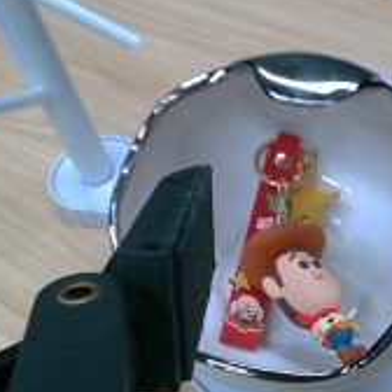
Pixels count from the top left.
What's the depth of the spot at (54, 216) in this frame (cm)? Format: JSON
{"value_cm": 31.8}

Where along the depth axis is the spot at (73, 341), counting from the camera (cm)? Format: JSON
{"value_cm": 6.4}

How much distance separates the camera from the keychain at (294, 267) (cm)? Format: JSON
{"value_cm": 20.3}

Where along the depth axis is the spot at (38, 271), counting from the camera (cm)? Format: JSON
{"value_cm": 29.6}

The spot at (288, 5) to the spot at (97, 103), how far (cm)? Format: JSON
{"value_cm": 16.9}

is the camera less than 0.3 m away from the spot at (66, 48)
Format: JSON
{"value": false}

